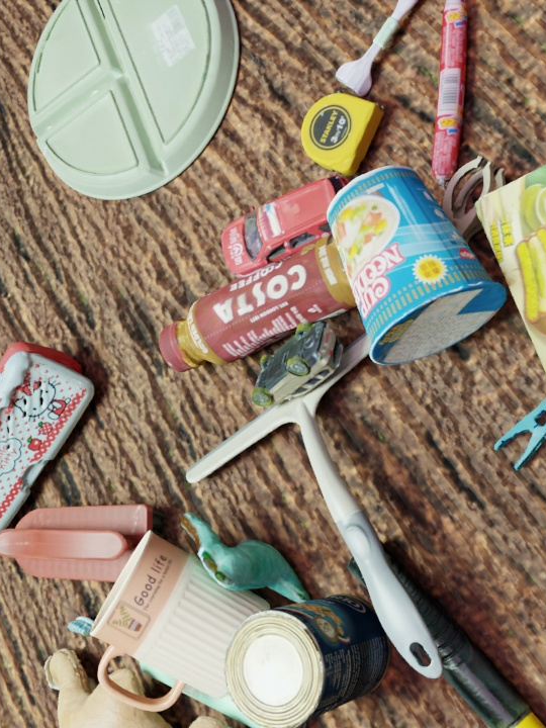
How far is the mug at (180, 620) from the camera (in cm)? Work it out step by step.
Opposite edges: (200, 563), (120, 701)
Actual span: about 11.6 cm
Span in the image = sqrt((200 - 120)^2 + (701 - 563)^2) = 160 px
Focal length: about 930 px
Distance = focal length * actual span / span in the image = 930 * 11.6 / 160 = 67.4 cm
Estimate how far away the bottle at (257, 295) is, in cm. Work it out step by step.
Opposite edges: (162, 356), (342, 266)
Actual span: about 15.6 cm
Span in the image = sqrt((342 - 162)^2 + (356 - 266)^2) = 201 px
Distance = focal length * actual span / span in the image = 930 * 15.6 / 201 = 72.2 cm
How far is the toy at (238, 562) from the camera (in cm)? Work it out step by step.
Opposite edges: (184, 514), (310, 598)
Actual span: about 11.1 cm
Span in the image = sqrt((310 - 184)^2 + (598 - 514)^2) = 151 px
Distance = focal length * actual span / span in the image = 930 * 11.1 / 151 = 68.4 cm
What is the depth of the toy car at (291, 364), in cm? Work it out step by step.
Opposite edges: (252, 403), (335, 333)
Actual span: about 8.1 cm
Span in the image = sqrt((335 - 252)^2 + (403 - 333)^2) = 109 px
Distance = focal length * actual span / span in the image = 930 * 8.1 / 109 = 69.1 cm
